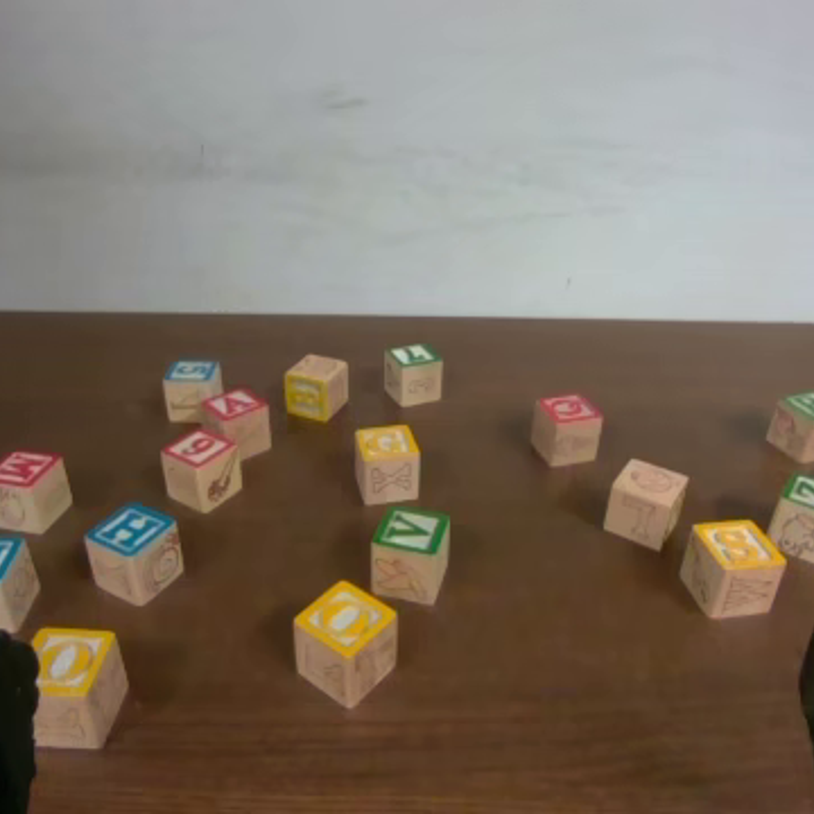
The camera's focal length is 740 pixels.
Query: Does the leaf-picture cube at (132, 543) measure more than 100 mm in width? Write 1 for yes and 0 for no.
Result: 0
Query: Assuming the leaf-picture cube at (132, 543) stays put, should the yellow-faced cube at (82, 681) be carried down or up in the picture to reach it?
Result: up
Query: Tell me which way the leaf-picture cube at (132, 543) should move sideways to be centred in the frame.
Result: right
